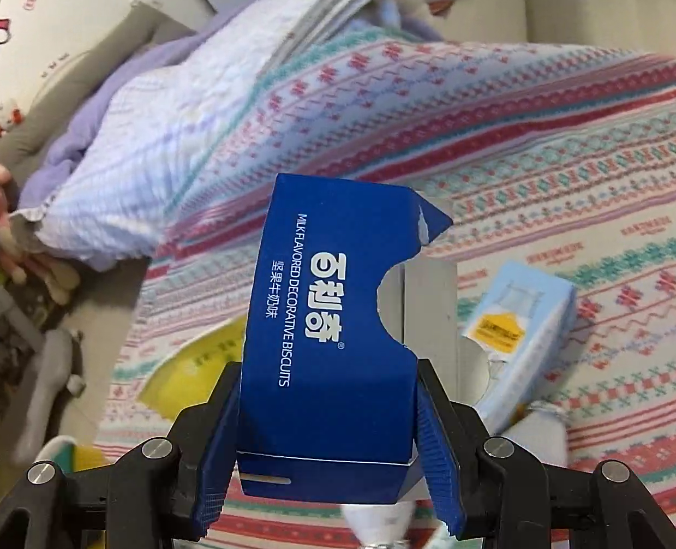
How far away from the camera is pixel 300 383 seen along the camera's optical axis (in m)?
0.103

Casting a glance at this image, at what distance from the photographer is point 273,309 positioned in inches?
4.40

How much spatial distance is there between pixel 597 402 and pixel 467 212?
0.185m

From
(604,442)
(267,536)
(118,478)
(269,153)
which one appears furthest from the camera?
(269,153)

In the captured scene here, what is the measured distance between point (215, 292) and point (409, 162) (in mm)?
246

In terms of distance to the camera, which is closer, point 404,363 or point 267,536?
point 404,363

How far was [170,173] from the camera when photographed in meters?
0.512

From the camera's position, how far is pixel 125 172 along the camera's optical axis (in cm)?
58.6

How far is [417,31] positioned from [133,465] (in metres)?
0.363

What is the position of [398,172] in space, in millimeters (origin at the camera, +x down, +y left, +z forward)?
(-92, -55, 330)

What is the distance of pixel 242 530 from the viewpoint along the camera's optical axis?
0.232 metres

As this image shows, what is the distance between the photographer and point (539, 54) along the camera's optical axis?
0.243m

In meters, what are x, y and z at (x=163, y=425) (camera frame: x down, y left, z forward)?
(0.157, 0.177, 0.336)

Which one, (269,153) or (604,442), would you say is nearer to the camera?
(604,442)

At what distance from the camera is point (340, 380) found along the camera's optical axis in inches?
4.12

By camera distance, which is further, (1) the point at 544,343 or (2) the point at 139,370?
(2) the point at 139,370

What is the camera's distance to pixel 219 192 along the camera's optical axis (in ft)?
1.244

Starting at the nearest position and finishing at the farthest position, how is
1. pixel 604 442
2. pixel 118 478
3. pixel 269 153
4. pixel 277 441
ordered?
pixel 118 478 < pixel 277 441 < pixel 604 442 < pixel 269 153

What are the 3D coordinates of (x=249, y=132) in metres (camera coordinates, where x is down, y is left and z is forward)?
(-0.136, 0.085, 0.339)

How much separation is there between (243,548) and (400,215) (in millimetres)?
258

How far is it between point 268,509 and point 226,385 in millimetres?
198

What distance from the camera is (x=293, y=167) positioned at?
347mm

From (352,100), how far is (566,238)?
0.685 feet
